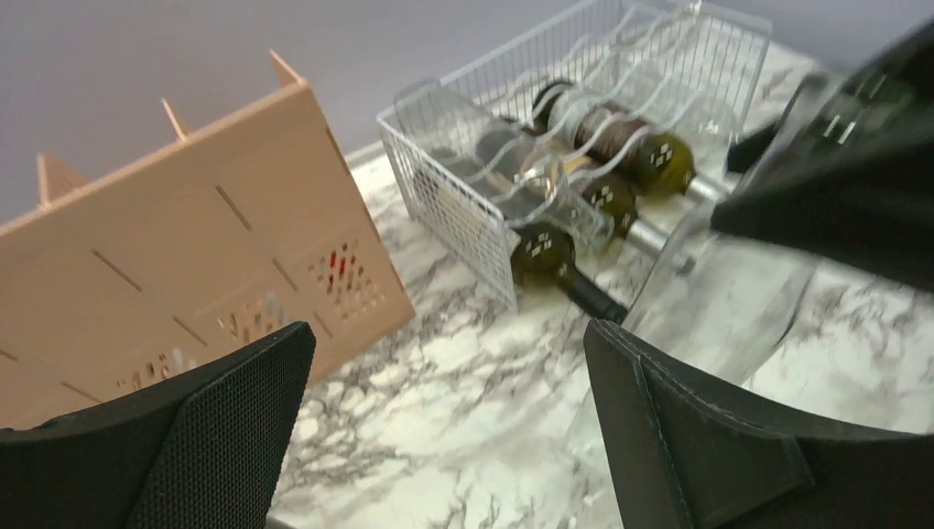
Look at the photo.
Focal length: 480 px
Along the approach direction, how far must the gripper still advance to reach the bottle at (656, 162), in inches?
Still 12.9 in.
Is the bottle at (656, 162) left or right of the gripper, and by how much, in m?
Approximately 0.207 m to the right.
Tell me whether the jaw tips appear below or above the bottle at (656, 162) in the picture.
The jaw tips appear below the bottle at (656, 162) in the picture.
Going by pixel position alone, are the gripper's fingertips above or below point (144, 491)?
The gripper's fingertips appear above point (144, 491) in the shot.
